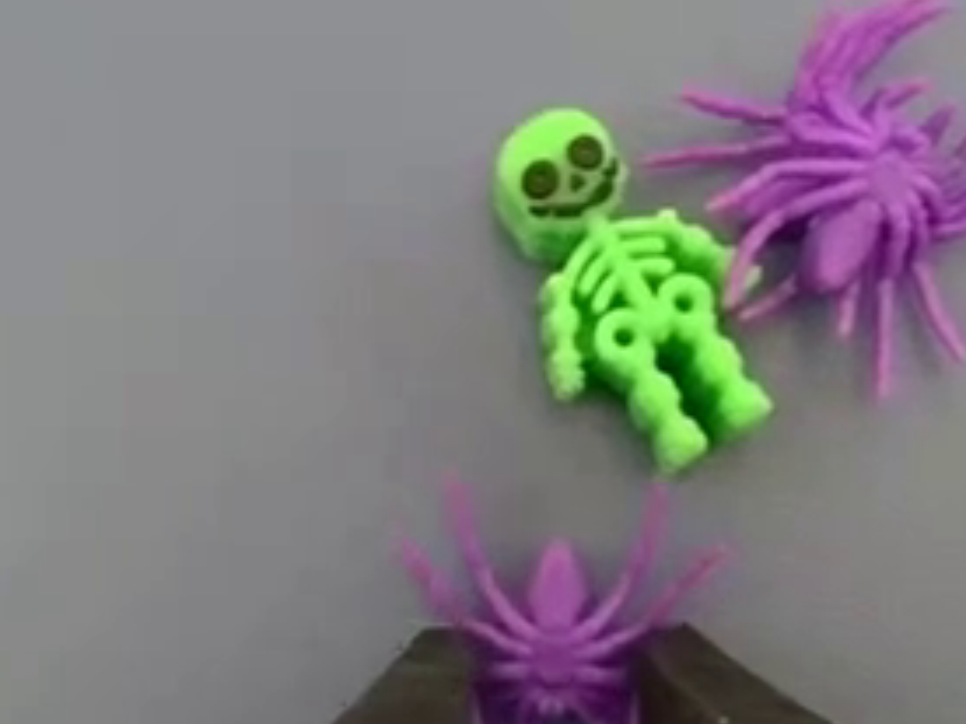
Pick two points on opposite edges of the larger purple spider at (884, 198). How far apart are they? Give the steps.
True size ≈ 3.2 cm
Edge pixels: (802, 49), (964, 343)
Size in the image = √((964 − 802)² + (343 − 49)²) = 336 px
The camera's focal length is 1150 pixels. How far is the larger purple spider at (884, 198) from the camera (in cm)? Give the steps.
Distance = focal length × true size / size in the image = 1150 × 3.2 / 336 = 11.0 cm
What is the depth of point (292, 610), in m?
0.112
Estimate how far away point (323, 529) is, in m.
0.113
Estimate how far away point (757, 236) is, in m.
0.102
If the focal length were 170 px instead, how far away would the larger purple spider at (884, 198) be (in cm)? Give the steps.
Distance = focal length × true size / size in the image = 170 × 3.2 / 336 = 1.6 cm
